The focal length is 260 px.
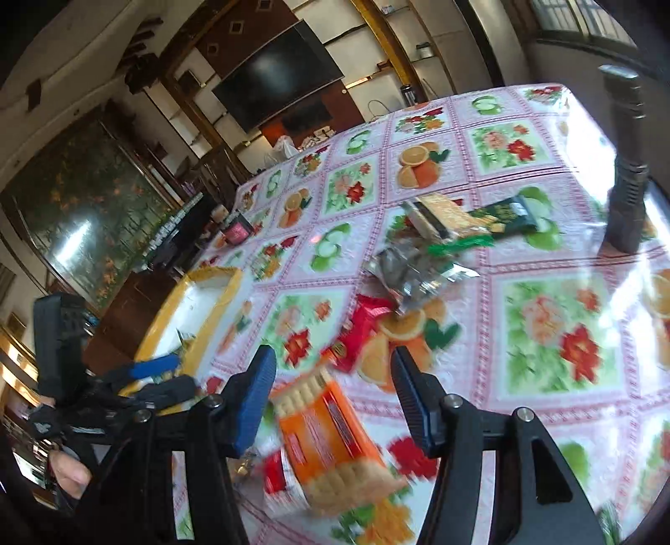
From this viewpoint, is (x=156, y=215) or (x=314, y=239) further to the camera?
(x=156, y=215)

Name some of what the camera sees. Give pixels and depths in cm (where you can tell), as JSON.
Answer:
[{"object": "silver pack", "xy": [411, 273], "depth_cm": 20.7}, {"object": "black post", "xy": [628, 176]}, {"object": "red pack", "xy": [360, 331], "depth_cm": 21.0}, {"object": "orange cracker pack", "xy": [331, 436], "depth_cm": 15.3}]

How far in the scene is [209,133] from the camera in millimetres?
2394

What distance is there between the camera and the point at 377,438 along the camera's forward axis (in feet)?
0.508

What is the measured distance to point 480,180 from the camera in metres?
0.245

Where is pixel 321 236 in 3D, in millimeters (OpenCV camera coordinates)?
(-15, -67, 360)

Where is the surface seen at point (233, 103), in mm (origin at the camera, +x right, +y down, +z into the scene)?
(-1028, -1868, 2052)

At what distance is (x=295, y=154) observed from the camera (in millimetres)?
2154

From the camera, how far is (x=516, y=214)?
0.642 feet

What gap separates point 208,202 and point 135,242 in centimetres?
156.2

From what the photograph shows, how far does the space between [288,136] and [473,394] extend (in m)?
2.740

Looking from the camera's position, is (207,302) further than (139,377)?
Yes

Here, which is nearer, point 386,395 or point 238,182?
point 386,395

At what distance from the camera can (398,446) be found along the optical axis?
0.144 m

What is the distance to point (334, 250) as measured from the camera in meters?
0.319

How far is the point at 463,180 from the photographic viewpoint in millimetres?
260

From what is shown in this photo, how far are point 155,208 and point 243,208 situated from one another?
3007 mm

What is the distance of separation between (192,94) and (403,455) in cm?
340.7
